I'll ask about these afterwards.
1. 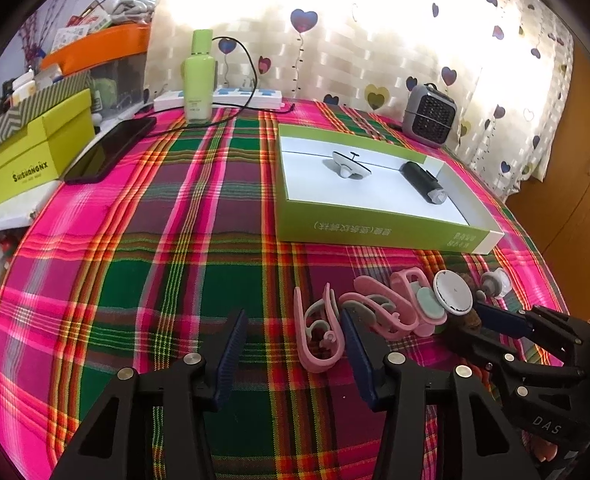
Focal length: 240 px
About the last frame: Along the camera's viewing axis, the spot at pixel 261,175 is 22 centimetres out.
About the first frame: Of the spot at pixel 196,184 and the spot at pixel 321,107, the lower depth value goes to the spot at pixel 196,184.
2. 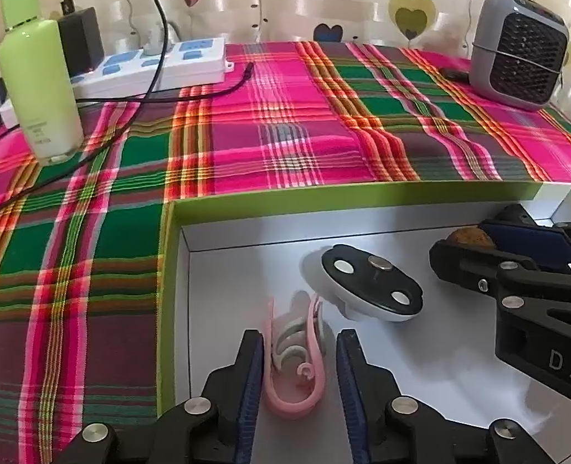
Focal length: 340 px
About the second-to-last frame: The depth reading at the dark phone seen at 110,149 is 21 centimetres.
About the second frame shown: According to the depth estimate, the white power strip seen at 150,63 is 28 centimetres from the camera.
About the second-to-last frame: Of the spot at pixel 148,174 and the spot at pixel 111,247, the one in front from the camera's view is the spot at pixel 111,247.
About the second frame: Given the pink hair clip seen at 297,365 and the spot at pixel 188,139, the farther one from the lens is the spot at pixel 188,139.
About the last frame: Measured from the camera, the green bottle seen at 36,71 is 16 centimetres away.
